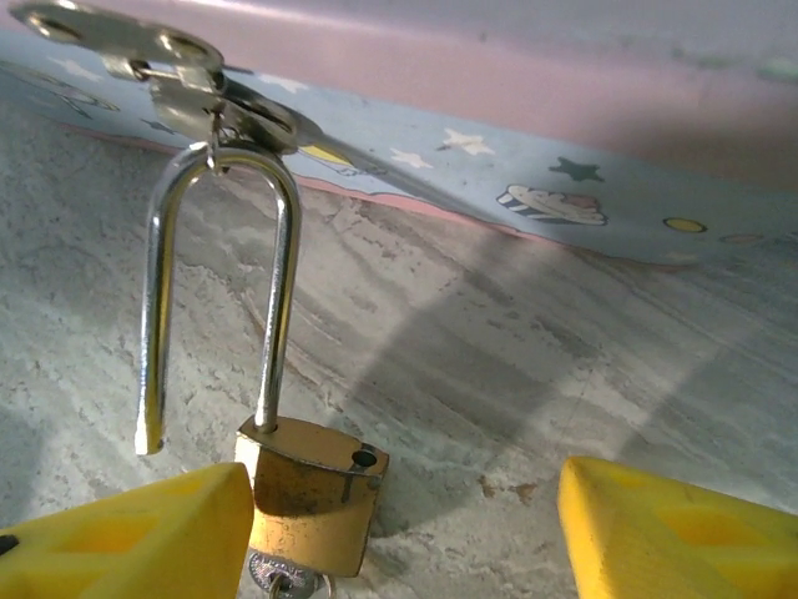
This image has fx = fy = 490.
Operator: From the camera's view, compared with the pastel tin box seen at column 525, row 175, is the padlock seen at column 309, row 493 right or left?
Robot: Left
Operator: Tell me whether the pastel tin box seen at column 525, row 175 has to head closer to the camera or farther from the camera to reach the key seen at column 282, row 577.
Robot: Farther
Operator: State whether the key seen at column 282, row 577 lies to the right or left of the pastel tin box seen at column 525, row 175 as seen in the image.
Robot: Left
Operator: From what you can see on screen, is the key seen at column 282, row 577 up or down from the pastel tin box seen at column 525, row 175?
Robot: Down
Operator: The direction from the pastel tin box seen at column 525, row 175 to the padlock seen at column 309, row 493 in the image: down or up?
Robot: Down
